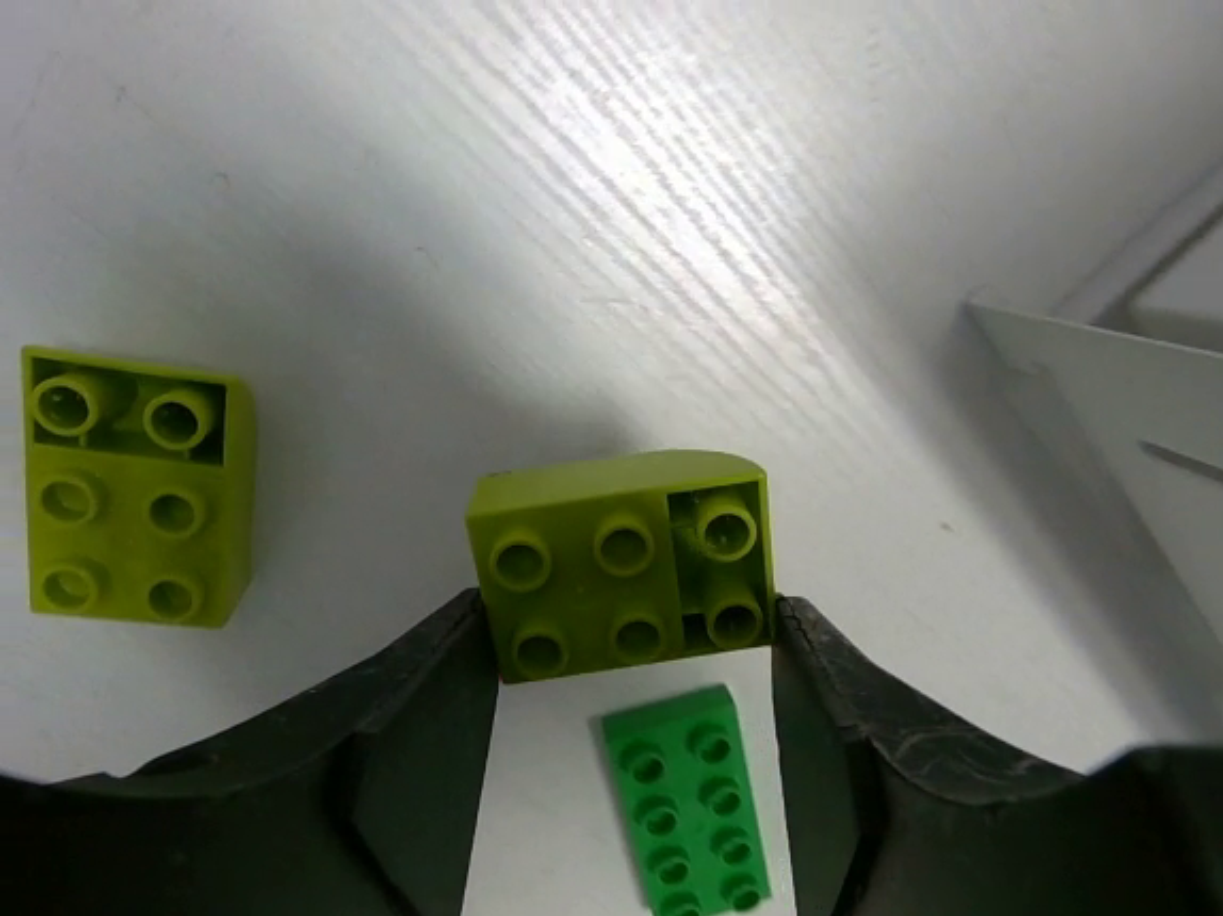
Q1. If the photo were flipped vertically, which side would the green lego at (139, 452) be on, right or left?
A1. Left

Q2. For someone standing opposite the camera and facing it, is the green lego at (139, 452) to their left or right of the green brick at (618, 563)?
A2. Right

